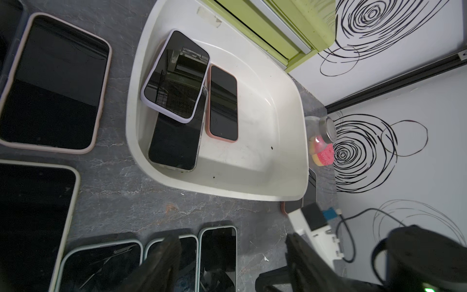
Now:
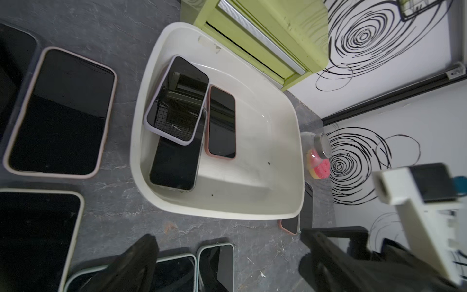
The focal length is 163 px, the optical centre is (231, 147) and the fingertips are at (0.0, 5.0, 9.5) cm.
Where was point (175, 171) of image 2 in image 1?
[175, 150]
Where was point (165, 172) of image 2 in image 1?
[164, 150]
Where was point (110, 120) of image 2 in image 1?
[105, 95]
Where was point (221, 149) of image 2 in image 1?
[222, 131]
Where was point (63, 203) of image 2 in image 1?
[58, 177]
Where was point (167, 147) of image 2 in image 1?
[167, 125]
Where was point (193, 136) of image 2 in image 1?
[193, 113]
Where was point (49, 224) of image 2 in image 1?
[43, 199]
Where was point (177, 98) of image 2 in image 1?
[176, 81]
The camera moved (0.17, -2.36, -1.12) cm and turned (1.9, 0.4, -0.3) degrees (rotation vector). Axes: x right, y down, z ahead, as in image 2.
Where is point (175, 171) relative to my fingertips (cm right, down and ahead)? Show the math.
Match in image 1: (175, 150)
Lens distortion: small, but non-square pixels can throw off triangulation
Depth by eye ~ 25.8 cm
Right of the camera ~ -9.0 cm
Down from the camera ~ 3.6 cm
From the fingertips = (right, down, depth) - fingertips = (-9.0, 3.6, 25.8) - (0.0, 5.0, 9.5) = (-9.0, -1.4, 16.3) cm
Would closing now pinch that exact spot? no
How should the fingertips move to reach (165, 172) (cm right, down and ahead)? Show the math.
Match in image 1: (164, 150)
Lens distortion: small, but non-square pixels can throw off triangulation
Depth by eye ~ 24.8 cm
Right of the camera ~ -10.2 cm
Down from the camera ~ 3.5 cm
From the fingertips = (right, down, depth) - fingertips = (-10.2, 3.5, 24.8) - (0.0, 5.0, 9.5) = (-10.2, -1.5, 15.3) cm
Would closing now pinch that exact spot? no
